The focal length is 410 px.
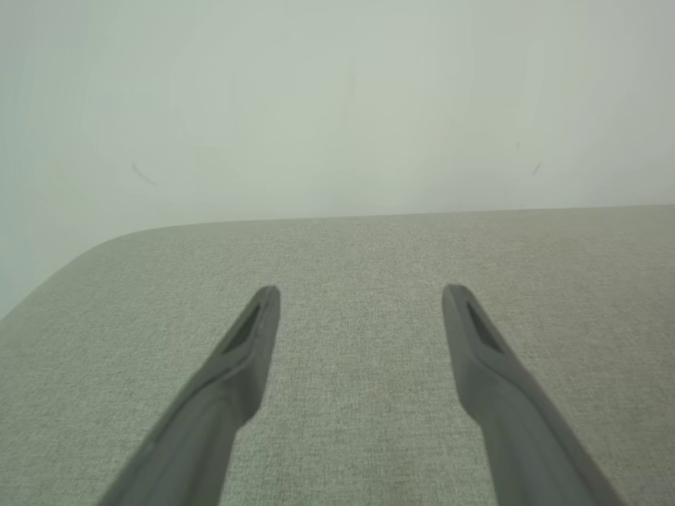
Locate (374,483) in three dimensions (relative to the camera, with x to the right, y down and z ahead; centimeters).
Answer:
(1.7, 10.7, 18.6)

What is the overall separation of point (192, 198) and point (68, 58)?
0.23m

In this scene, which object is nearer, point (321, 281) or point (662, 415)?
point (662, 415)

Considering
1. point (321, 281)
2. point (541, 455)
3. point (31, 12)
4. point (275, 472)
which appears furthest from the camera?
point (31, 12)

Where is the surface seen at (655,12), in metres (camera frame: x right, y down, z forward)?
(0.398, -0.302, 0.481)

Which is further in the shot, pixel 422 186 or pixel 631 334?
pixel 422 186

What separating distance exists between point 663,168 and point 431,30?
15.77 inches

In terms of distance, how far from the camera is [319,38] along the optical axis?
1.673 ft

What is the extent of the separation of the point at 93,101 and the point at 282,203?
28.4 cm

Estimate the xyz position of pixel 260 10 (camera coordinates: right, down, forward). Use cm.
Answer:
(-9.3, -29.4, 49.9)

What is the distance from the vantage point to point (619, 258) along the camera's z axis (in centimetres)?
32.1

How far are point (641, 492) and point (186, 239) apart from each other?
1.359 feet

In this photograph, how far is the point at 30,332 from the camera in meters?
0.33

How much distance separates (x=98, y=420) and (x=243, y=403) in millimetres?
202

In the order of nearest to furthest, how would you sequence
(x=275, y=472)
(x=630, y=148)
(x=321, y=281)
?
(x=275, y=472) < (x=321, y=281) < (x=630, y=148)

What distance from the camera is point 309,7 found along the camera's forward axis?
0.49 metres

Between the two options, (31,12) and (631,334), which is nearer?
(631,334)

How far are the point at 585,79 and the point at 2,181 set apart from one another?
0.83m

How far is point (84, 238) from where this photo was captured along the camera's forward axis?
0.65 m

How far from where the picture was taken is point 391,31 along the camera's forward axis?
0.50 meters

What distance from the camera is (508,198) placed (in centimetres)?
59.9

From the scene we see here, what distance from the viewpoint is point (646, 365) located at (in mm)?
224

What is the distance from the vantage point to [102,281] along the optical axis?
0.38 meters
